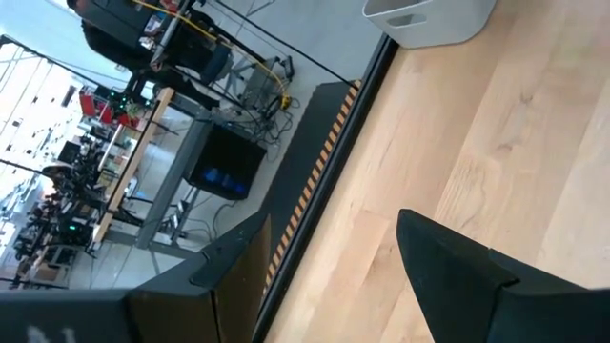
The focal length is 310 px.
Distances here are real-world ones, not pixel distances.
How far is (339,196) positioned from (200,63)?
9.323 feet

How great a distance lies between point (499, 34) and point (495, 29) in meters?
0.012

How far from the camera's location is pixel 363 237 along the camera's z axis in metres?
0.363

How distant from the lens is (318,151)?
2.013 metres

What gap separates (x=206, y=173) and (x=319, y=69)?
3.978 ft

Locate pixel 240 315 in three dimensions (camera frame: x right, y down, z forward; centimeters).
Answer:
(-1.6, 3.4, 7.3)

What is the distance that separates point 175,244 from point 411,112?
2.771m

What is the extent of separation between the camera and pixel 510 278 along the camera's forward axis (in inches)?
2.38

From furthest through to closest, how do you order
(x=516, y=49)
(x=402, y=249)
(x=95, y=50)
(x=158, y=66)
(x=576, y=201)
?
(x=158, y=66) > (x=95, y=50) > (x=516, y=49) > (x=576, y=201) > (x=402, y=249)

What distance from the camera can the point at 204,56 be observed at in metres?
2.843

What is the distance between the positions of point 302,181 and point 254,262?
1939 millimetres

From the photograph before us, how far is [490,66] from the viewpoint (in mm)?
325

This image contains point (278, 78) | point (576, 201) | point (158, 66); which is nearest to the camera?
point (576, 201)

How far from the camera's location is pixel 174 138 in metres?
2.610

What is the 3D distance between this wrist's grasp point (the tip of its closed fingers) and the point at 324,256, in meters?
0.300

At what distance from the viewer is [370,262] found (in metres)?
0.342

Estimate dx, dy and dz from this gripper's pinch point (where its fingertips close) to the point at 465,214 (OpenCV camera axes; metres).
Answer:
(0.136, 0.018, 0.174)

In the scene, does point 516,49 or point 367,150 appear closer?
point 516,49

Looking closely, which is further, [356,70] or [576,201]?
[356,70]

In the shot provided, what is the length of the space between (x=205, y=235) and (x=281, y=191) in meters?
1.086

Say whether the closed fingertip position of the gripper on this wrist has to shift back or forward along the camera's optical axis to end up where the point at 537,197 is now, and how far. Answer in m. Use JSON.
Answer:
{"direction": "forward", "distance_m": 0.136}

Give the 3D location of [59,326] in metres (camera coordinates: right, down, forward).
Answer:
(-0.030, 0.018, 0.037)

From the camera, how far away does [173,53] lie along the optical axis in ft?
8.546

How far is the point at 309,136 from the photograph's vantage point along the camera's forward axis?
2177 millimetres

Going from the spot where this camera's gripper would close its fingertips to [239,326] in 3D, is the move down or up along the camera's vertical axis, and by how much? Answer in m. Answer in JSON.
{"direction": "down", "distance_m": 0.017}

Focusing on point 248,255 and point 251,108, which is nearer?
point 248,255

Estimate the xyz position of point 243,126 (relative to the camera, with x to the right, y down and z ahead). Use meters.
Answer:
(-0.598, -0.454, 2.899)
